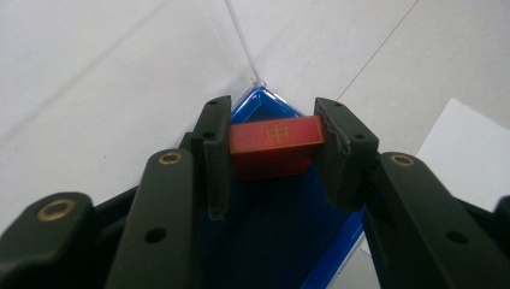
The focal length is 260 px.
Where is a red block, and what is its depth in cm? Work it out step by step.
Position in the image: (274, 145)
Opposite edges: (231, 153), (322, 143)
Size in pixels = sqrt((322 - 231)**2 + (153 - 143)**2) = 92 px
Real size ~ 3.5 cm
Depth = focal length * real size / size in pixels = 260 * 3.5 / 92 = 9.9 cm
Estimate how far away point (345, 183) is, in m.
0.085
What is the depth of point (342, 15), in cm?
17.2
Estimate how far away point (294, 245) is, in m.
0.114
